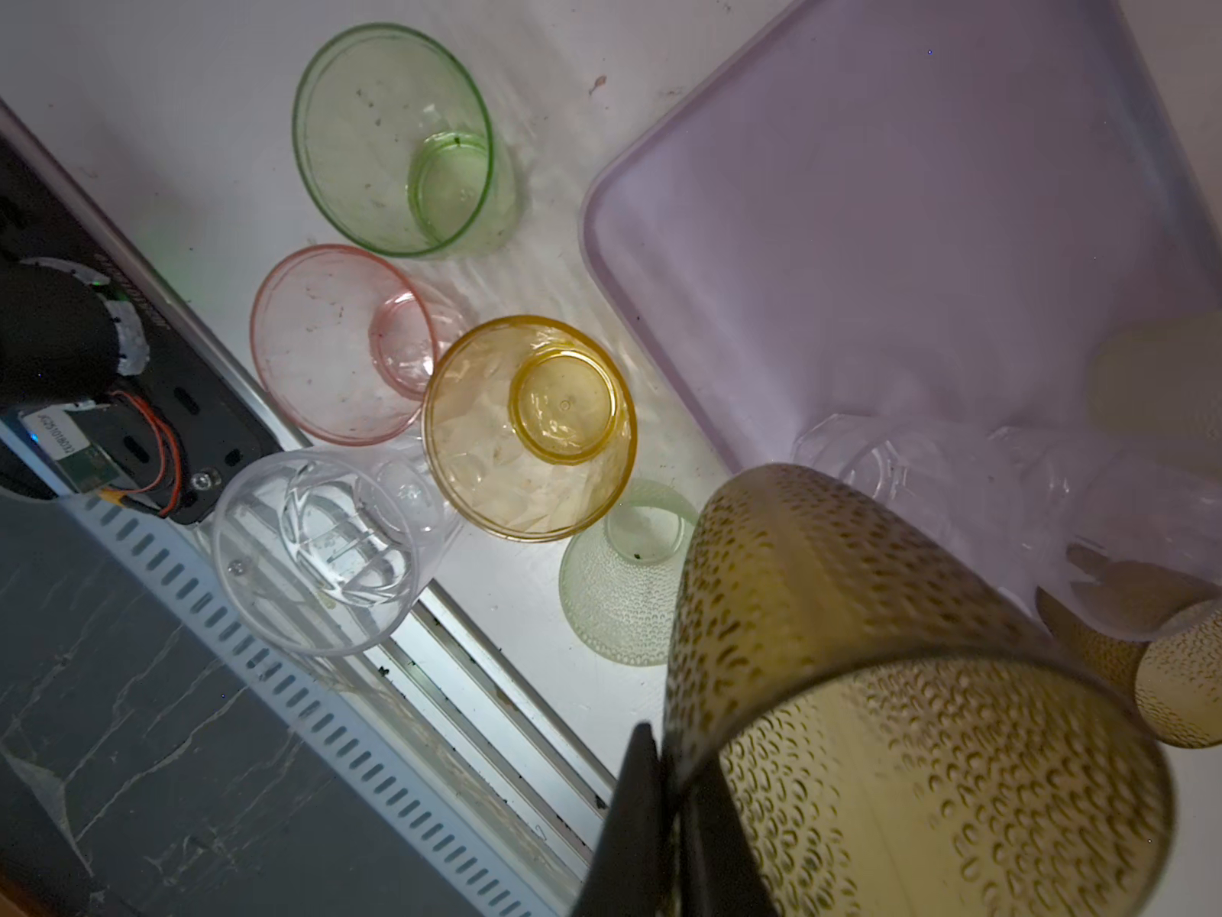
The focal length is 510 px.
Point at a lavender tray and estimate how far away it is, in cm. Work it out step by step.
Pixel: (911, 200)
Endpoints: (639, 338), (1163, 112)
Span in the image = sqrt((1163 - 639)^2 + (338 - 112)^2) = 571 px
True span: about 28.6 cm
Depth = focal length * true span / span in the image = 510 * 28.6 / 571 = 25.5 cm
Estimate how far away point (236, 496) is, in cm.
20.3
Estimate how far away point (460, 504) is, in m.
0.203
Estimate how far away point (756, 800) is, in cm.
11.8
